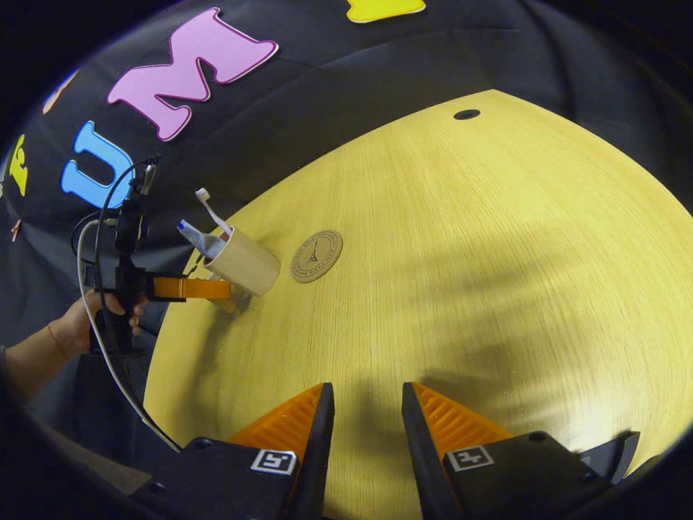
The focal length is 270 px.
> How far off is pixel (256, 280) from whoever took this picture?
36.7 cm
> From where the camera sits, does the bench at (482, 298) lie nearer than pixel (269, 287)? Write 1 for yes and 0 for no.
1
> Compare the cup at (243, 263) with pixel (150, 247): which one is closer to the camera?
the cup at (243, 263)
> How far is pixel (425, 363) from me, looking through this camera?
18.1 cm
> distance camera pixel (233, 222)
69.7 cm
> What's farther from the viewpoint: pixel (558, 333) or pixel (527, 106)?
pixel (527, 106)
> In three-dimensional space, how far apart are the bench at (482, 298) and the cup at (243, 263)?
30.3 cm
